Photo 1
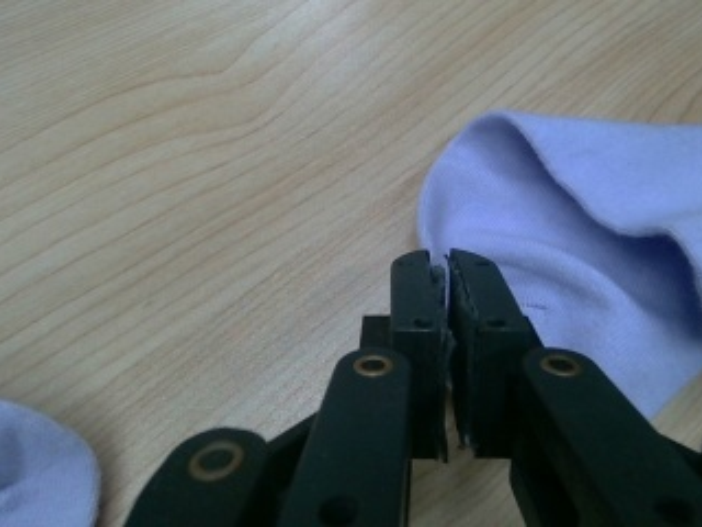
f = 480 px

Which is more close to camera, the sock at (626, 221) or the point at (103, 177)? the sock at (626, 221)
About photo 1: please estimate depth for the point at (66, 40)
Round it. roughly 17 cm
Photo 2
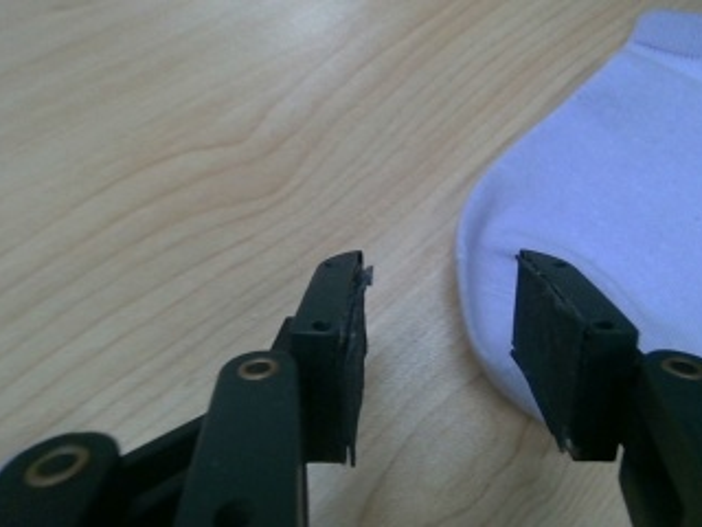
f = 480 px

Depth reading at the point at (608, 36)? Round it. roughly 18 cm
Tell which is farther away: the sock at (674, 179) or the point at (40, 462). the sock at (674, 179)
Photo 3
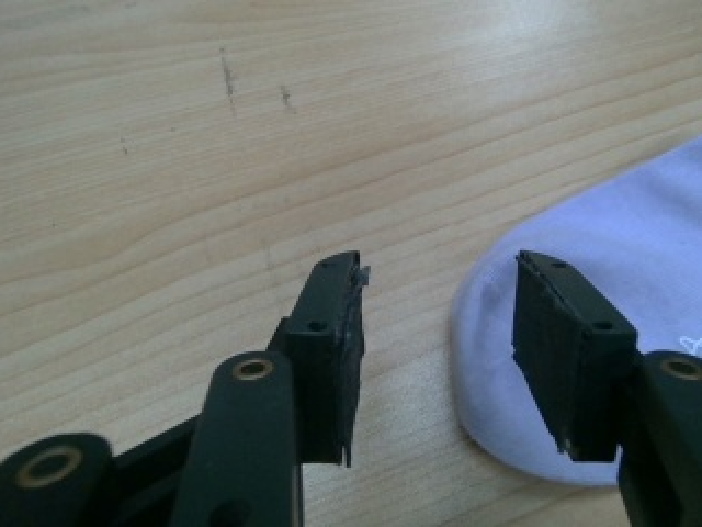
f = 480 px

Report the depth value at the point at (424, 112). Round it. roughly 18 cm
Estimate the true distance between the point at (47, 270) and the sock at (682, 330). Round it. roughly 20 cm
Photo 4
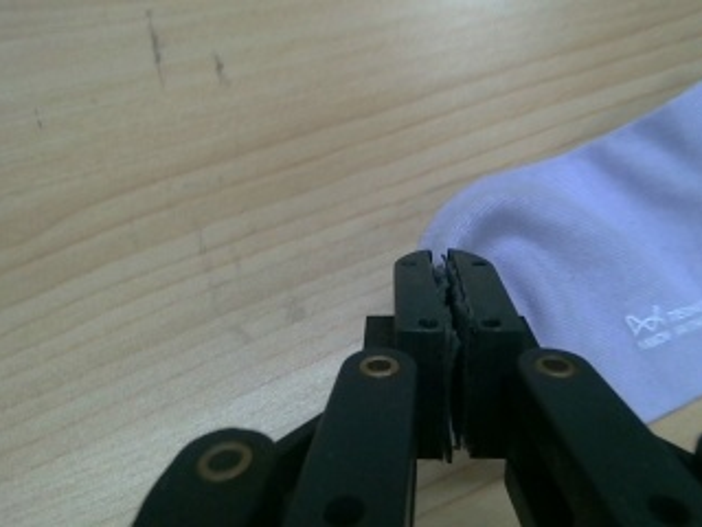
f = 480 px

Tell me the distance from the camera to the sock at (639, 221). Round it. roughly 13 cm
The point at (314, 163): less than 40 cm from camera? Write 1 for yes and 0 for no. 1
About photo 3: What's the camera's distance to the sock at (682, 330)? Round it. roughly 13 cm
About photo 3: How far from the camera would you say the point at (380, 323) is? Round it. roughly 14 cm
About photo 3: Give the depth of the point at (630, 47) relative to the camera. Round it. roughly 19 cm
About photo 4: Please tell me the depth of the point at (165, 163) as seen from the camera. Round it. roughly 16 cm
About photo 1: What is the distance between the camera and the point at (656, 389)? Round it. roughly 9 cm
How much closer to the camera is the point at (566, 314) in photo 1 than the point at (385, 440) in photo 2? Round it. 3 cm
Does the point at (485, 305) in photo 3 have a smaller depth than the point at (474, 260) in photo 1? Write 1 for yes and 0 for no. 0
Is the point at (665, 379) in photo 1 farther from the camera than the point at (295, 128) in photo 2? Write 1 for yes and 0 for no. 0
